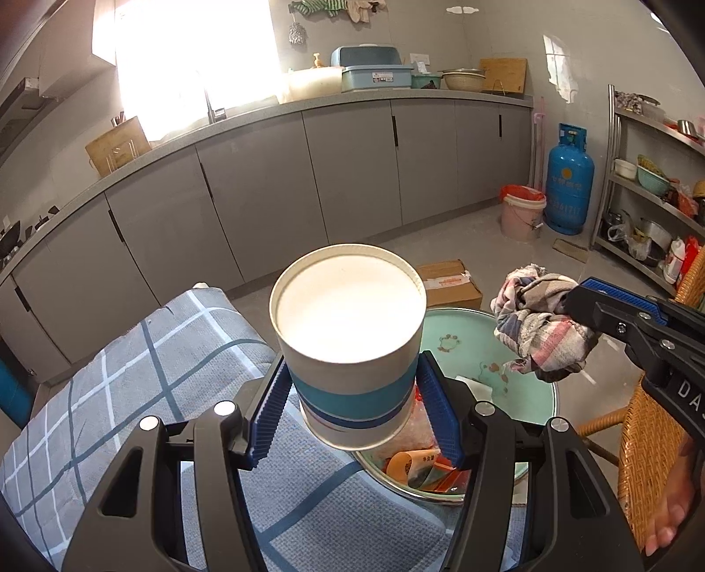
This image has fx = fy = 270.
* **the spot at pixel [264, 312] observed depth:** 112 cm.
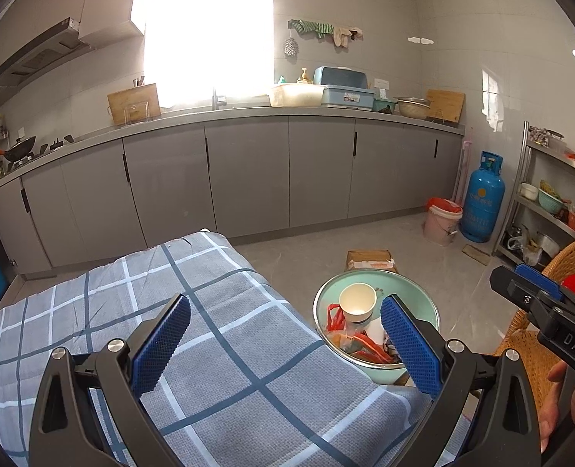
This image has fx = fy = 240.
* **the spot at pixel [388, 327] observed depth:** 10 cm.
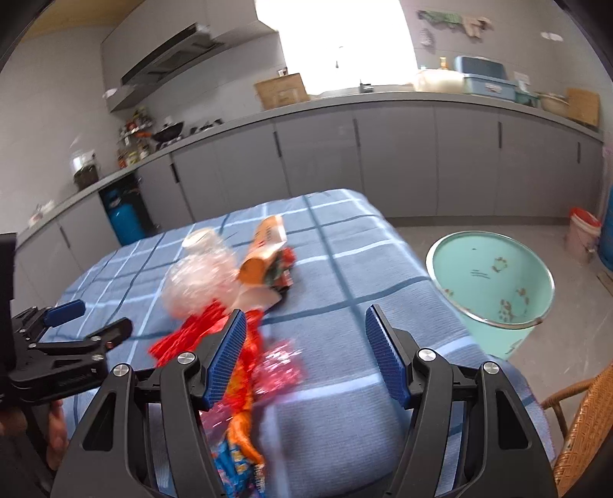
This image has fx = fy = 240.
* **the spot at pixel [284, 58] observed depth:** 132 cm.
